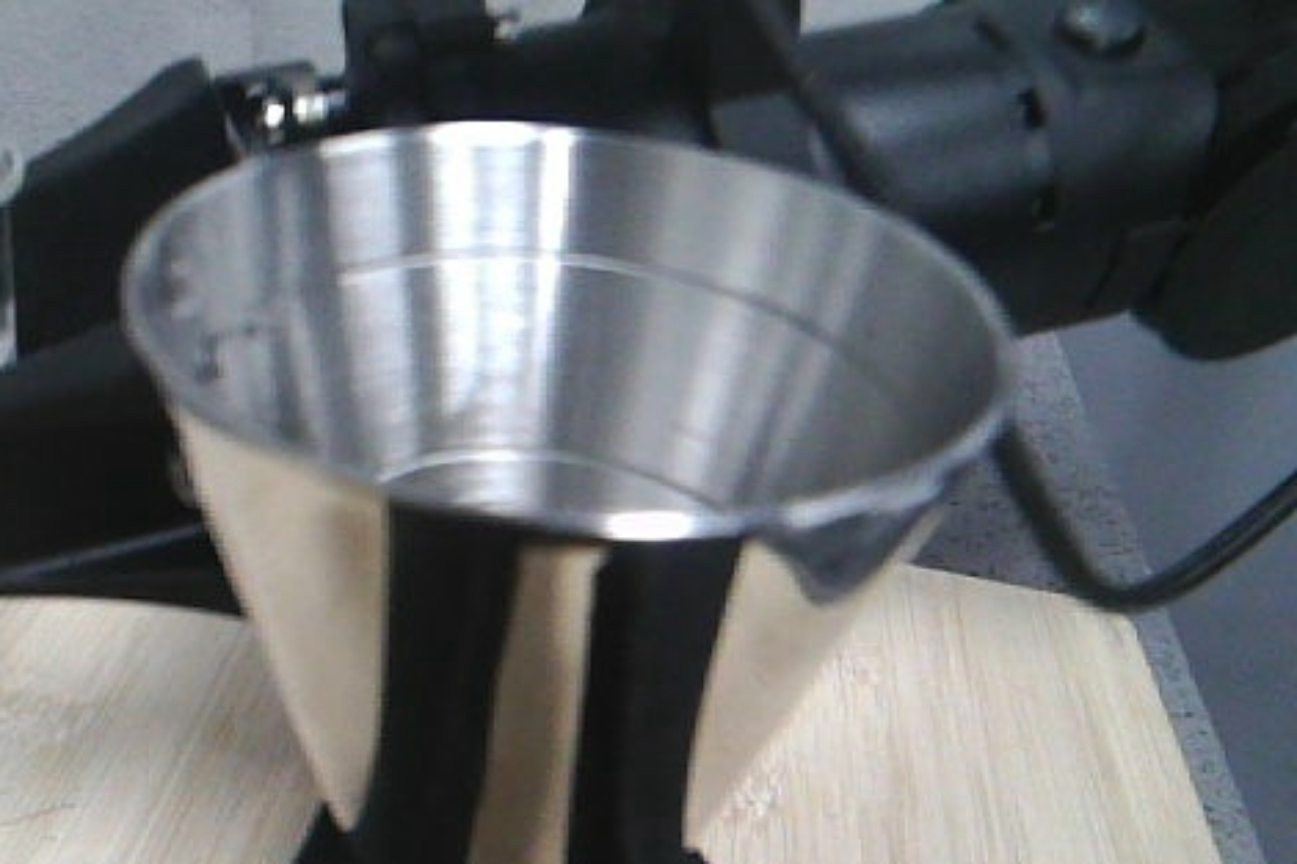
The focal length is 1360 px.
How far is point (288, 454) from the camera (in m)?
0.073
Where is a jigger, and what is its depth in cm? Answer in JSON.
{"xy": [567, 423], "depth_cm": 12.1}
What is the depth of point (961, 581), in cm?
30.8
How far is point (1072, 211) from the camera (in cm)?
20.5
